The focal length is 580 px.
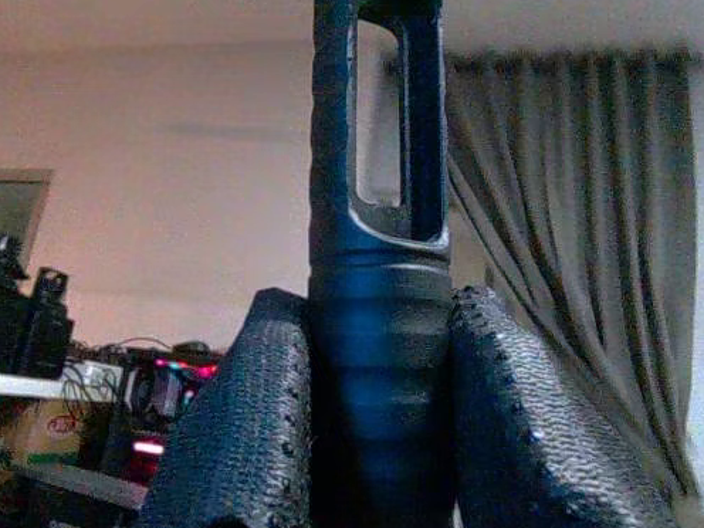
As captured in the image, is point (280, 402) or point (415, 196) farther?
point (415, 196)

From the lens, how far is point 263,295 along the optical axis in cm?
8.8

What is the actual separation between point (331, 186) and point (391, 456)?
3.9 centimetres

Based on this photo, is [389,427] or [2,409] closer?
[389,427]

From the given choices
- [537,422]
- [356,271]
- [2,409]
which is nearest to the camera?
[537,422]

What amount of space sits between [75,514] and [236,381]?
1.075 m

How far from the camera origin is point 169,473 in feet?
0.198

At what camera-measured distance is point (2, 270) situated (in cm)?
109.2

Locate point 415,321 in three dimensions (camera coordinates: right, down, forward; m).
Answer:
(0.009, 0.008, 0.081)

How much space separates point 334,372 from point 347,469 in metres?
0.014

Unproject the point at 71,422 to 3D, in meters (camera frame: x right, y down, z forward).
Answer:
(-0.597, 0.337, 1.199)

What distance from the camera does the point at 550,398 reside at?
0.066 meters

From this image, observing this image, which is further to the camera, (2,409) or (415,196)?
(2,409)

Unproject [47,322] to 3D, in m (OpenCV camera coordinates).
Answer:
(-0.627, 0.121, 1.157)

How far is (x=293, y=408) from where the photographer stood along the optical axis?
6.5cm

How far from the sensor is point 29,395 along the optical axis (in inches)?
42.81

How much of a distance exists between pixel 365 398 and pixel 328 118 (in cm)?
4.1

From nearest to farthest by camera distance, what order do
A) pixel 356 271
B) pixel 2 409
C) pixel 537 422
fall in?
pixel 537 422 < pixel 356 271 < pixel 2 409

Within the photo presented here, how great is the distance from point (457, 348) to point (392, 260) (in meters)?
0.016

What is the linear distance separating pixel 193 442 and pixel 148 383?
4.107 ft

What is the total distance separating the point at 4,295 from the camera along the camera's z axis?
108.6cm

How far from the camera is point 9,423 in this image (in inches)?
43.80

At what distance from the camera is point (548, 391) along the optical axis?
0.067 metres
